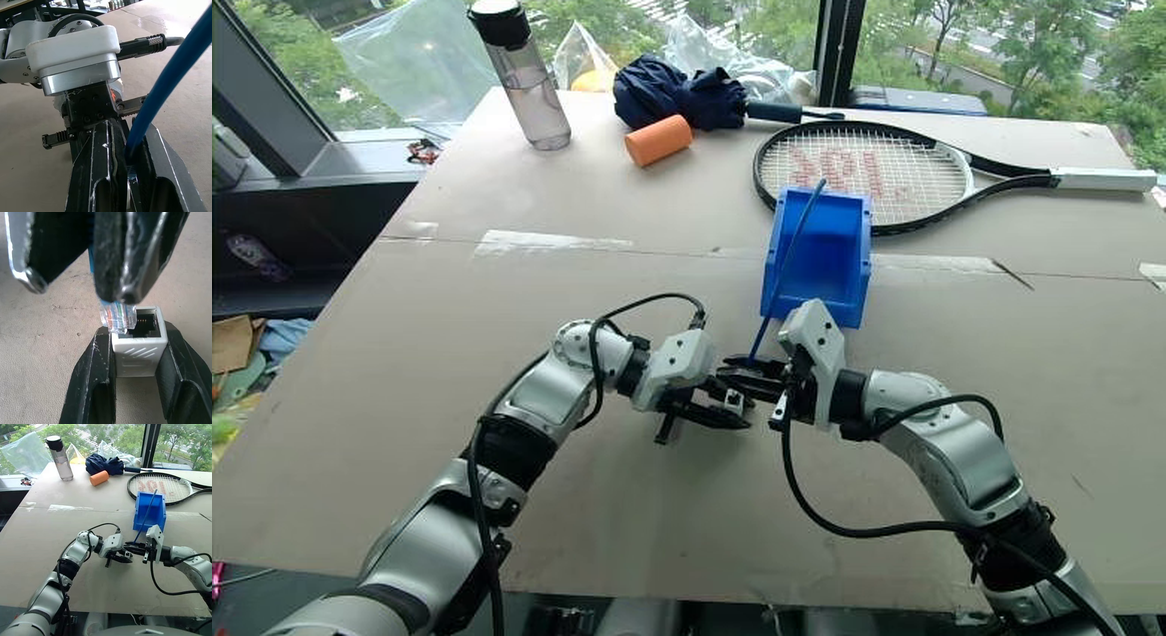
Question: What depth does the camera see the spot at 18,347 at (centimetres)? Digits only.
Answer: 10.0

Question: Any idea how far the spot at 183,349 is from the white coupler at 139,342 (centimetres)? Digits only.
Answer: 1.7

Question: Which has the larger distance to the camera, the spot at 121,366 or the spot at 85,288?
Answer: spot at 85,288

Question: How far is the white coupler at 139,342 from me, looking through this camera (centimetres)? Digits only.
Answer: 6.7

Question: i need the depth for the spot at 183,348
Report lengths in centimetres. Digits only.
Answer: 6.5

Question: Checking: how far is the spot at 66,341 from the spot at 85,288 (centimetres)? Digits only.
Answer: 4.6

